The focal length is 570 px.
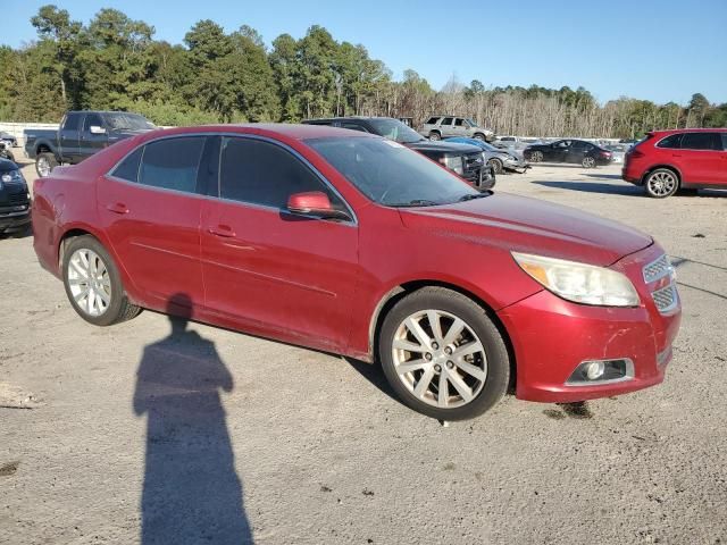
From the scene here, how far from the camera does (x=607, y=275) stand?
291 centimetres

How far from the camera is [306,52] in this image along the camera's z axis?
262 feet

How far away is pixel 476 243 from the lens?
10.0ft

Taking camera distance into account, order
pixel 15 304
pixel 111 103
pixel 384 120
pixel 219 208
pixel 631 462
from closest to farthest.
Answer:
1. pixel 631 462
2. pixel 219 208
3. pixel 15 304
4. pixel 384 120
5. pixel 111 103

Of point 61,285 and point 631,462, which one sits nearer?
point 631,462

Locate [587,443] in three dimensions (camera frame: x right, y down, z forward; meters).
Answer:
(1.17, 0.89, 2.99)

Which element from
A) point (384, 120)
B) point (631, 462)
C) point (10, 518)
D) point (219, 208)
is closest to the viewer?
point (10, 518)

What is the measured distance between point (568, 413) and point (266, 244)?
206cm

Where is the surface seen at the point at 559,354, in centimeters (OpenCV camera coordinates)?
(98, 41, 287)

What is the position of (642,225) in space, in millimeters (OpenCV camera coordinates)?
(4954, -837, 10188)

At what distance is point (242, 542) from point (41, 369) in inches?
92.0

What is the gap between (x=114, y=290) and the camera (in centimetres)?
445

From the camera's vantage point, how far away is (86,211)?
4508 mm

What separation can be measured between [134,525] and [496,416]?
1951 mm

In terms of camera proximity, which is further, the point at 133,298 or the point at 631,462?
the point at 133,298

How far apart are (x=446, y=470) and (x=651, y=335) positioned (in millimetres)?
1269

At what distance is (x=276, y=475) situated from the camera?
2705 mm

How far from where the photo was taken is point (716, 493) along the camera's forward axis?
2568 mm

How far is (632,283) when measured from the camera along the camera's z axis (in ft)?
9.66

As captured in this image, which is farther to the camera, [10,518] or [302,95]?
[302,95]

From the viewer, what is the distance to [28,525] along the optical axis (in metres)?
2.33

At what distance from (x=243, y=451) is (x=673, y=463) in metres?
2.12

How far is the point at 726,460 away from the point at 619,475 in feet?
1.92
